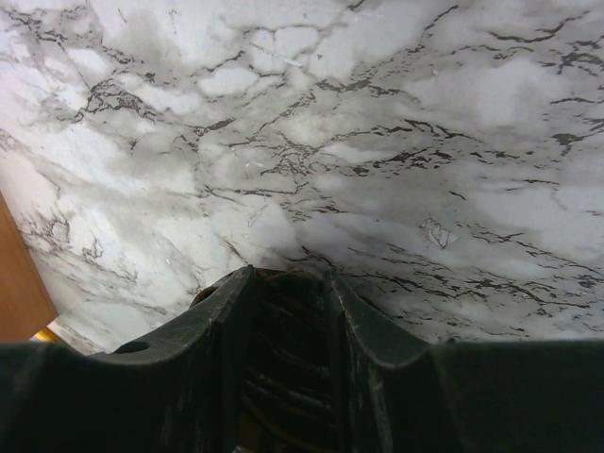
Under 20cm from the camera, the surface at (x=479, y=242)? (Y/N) Y
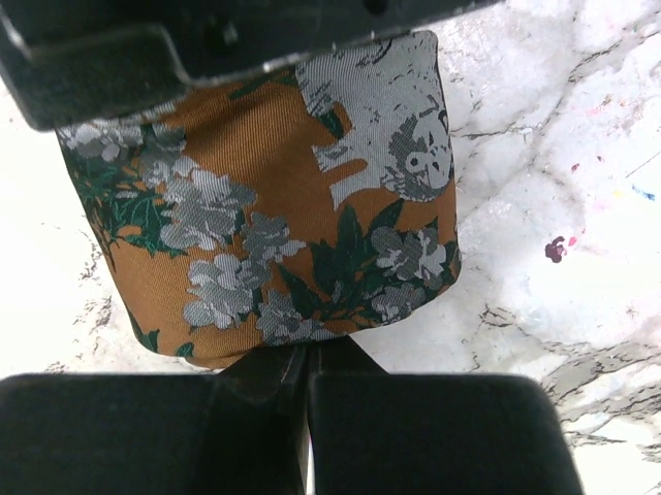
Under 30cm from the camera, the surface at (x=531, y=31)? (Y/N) Y
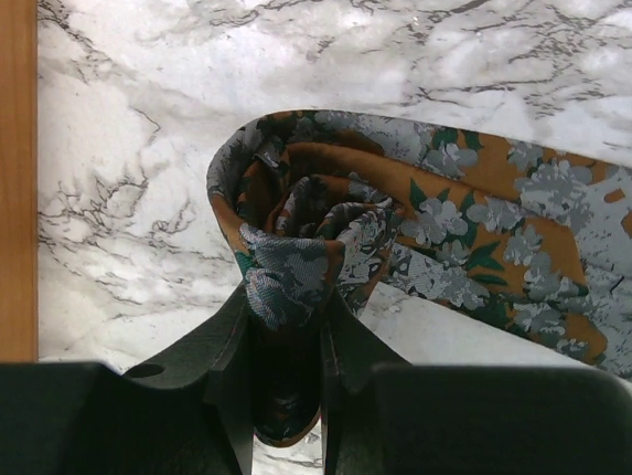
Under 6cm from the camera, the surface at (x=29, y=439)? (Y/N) Y
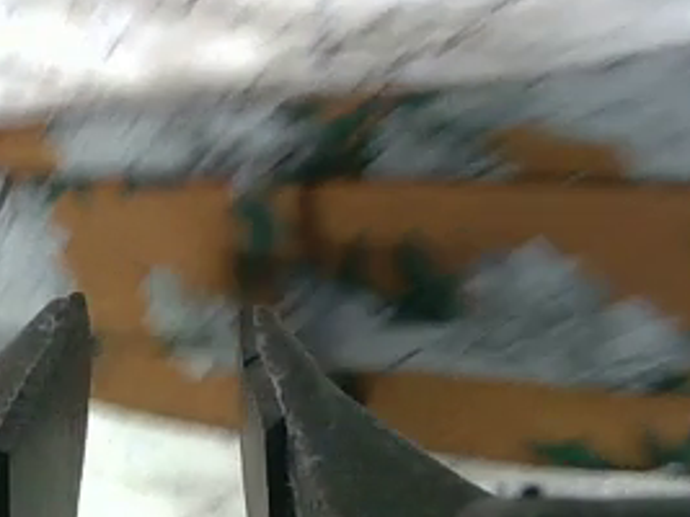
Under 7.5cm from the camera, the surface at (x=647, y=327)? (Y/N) N
